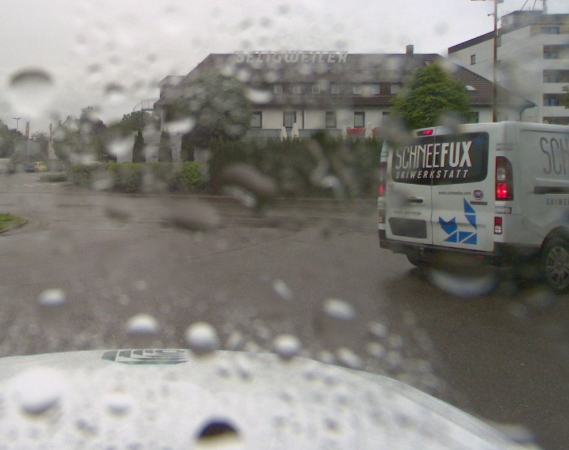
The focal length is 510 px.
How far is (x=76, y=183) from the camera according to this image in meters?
31.8

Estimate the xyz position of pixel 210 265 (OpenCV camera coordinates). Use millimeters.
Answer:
(-1126, 596, 7668)

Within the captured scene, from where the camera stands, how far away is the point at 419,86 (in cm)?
2891

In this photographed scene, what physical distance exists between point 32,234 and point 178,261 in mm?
4286

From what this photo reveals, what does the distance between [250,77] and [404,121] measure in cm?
2416

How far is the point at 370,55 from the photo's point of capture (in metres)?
54.8

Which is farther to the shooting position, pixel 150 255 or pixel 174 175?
pixel 174 175

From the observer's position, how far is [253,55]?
50202mm

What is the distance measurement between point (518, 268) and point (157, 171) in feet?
83.5

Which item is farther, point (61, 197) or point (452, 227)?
point (61, 197)

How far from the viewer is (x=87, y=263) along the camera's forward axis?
23.8 feet

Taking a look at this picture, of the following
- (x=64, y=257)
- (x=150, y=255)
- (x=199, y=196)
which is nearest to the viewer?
(x=64, y=257)

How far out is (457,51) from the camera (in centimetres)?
8576

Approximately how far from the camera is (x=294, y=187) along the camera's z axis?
26699 millimetres

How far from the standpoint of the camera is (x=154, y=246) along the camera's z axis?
362 inches

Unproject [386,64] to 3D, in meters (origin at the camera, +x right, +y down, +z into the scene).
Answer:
(9.65, -15.87, 53.94)

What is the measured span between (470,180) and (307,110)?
43086 millimetres

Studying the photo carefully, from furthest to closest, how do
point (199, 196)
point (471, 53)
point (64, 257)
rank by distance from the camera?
point (471, 53) → point (199, 196) → point (64, 257)

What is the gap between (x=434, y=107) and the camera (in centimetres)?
2741

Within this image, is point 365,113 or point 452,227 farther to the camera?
point 365,113

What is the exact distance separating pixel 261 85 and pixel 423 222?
43.0m

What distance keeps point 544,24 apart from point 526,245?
73.9m

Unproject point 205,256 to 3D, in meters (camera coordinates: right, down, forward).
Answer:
(-1.32, 0.51, 8.37)
